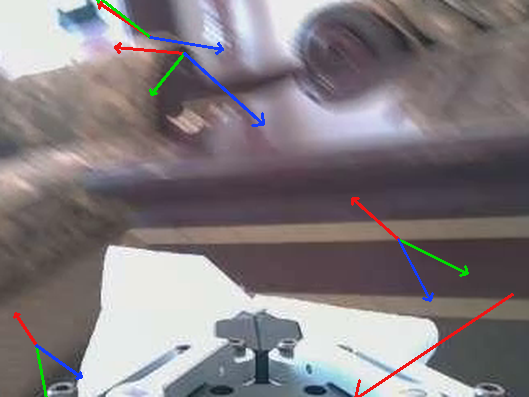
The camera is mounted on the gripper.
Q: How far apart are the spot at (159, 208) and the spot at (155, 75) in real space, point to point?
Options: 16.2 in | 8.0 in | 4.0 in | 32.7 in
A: 32.7 in
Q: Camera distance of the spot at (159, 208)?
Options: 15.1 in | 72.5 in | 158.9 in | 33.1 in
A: 33.1 in
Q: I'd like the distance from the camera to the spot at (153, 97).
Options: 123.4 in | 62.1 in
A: 62.1 in
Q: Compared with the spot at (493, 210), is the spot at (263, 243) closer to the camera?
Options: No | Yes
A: No
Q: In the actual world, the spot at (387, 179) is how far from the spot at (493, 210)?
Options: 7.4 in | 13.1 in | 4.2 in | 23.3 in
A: 4.2 in
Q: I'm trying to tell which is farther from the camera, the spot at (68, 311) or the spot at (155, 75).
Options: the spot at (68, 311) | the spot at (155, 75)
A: the spot at (155, 75)
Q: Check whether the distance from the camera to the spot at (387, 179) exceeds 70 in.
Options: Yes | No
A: No
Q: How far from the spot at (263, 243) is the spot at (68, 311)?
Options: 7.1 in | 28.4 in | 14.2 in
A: 28.4 in
